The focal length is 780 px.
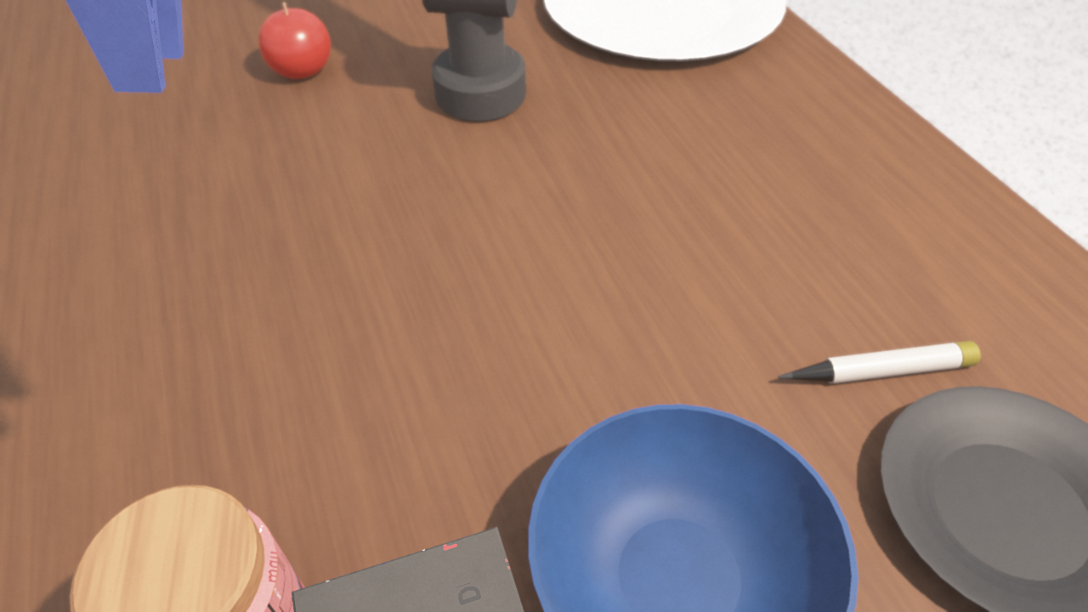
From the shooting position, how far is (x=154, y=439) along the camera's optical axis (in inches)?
17.99

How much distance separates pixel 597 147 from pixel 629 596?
1.212 ft

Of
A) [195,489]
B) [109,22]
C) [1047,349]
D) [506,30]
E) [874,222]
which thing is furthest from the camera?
[506,30]

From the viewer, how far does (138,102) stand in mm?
685

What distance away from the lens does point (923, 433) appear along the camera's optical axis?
0.440 m

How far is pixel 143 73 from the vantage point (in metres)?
0.213

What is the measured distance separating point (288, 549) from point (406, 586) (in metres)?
0.216

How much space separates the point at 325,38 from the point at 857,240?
0.477 metres

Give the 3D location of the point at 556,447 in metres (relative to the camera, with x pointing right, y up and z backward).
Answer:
(0.007, -0.082, -0.451)

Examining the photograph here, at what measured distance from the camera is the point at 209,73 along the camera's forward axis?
2.345 feet

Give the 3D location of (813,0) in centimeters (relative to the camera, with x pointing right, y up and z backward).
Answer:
(88.7, 100.4, -255.2)

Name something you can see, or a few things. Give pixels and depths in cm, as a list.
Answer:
- plate (994,495): 42.3 cm

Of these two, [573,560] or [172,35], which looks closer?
[172,35]

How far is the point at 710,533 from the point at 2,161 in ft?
2.035

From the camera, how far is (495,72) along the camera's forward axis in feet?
2.120

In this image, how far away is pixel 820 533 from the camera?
0.380 meters

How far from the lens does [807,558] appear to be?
1.253 feet

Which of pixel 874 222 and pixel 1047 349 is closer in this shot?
pixel 1047 349
